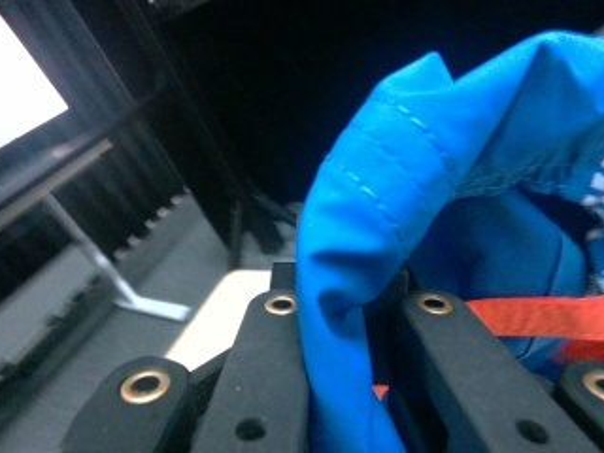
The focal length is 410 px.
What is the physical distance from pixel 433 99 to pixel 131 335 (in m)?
1.858

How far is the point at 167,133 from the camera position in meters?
1.378

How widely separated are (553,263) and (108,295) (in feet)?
7.239

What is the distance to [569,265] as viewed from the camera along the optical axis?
11.4cm

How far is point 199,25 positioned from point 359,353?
140.3 centimetres

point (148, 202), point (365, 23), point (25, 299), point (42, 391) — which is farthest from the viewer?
point (148, 202)

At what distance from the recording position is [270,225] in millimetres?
1667

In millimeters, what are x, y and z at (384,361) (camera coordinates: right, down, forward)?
(16, 27, 82)

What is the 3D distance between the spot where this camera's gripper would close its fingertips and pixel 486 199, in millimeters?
42

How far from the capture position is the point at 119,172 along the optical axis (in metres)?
2.229

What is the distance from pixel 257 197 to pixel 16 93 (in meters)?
0.890

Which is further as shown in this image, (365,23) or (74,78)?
(74,78)

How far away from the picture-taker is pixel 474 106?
71mm

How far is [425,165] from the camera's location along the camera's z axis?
7.0 cm

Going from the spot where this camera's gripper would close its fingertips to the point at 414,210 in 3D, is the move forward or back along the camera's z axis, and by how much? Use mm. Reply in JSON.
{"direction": "back", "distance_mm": 44}

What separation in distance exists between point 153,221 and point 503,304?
2.533 meters

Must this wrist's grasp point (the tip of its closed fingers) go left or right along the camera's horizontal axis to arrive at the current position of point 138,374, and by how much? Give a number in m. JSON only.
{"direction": "left", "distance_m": 0.032}

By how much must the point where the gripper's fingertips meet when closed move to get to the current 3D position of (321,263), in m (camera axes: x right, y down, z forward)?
(-0.005, -0.002, -0.046)

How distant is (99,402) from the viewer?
0.181ft

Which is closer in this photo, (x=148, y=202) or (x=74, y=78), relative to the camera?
(x=74, y=78)

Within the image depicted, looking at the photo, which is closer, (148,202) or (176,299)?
(176,299)

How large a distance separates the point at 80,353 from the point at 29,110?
101.2cm

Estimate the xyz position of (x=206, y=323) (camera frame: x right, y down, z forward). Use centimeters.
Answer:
(-14.0, 14.2, 59.7)

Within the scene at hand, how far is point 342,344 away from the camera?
0.065 m

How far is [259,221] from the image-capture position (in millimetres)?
1628

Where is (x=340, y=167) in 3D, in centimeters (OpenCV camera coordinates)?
(0.7, -1.0, 7.2)

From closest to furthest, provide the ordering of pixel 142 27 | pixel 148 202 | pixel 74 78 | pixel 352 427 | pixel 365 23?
pixel 352 427
pixel 365 23
pixel 142 27
pixel 74 78
pixel 148 202
